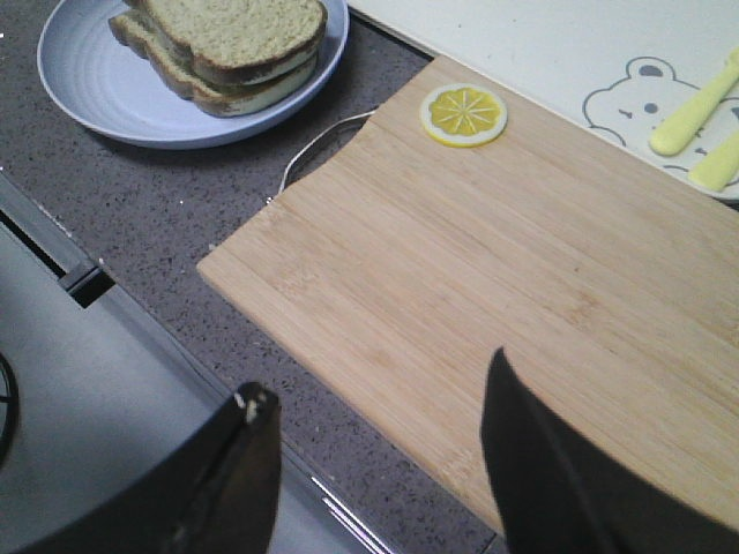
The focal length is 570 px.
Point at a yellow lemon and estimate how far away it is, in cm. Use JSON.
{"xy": [463, 114], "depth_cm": 38.5}
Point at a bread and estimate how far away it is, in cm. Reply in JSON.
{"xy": [224, 100], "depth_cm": 39.4}
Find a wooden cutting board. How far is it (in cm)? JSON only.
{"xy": [417, 256], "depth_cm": 33.4}
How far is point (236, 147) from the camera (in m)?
0.403
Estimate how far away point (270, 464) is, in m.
0.109
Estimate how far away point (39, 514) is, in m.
1.055
